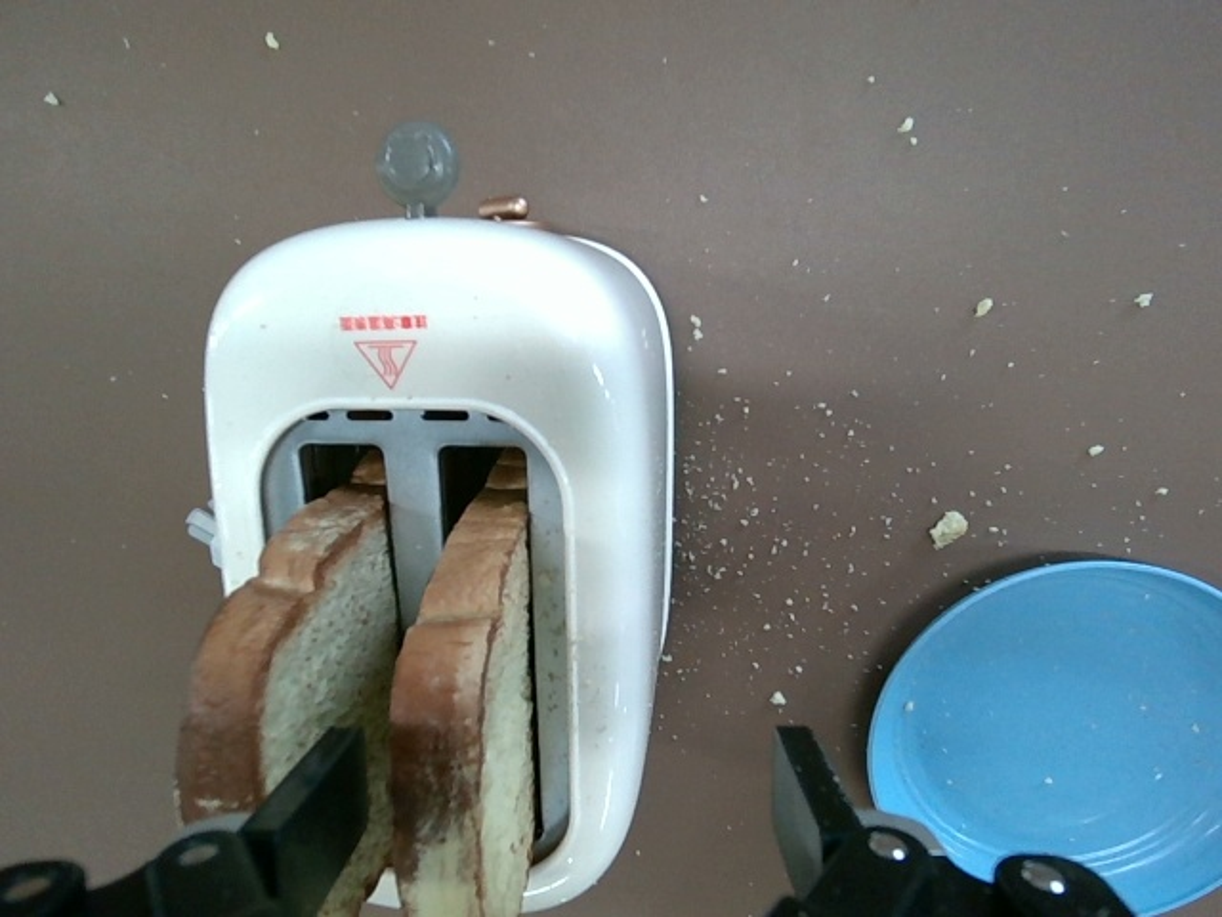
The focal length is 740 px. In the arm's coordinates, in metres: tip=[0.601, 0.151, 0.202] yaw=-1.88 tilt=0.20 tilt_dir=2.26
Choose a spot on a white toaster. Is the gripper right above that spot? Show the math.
White toaster: pixel (480, 325)
Going straight down, the gripper lands at: (600, 637)
Offset right in the image ≈ -0.030 m
Offset up in the image ≈ 0.088 m
Image right, in the arm's axes = (cos(yaw), sin(yaw)) = (cos(-1.88), sin(-1.88)) = (-0.304, -0.953)
Image up, in the arm's axes = (-sin(yaw), cos(yaw)) = (0.953, -0.304)
Move = offset right * image right + offset up * image up = -0.030 * (-0.304, -0.953) + 0.088 * (0.953, -0.304) = (0.093, 0.002) m
Target = tip + move = (0.601, 0.151) + (0.093, 0.002) = (0.694, 0.153) m
Distance to move = sqrt(0.093^2 + 0.002^2) = 0.093 m
Lined up (within 0.02 m)? 0.093 >= 0.02, so no
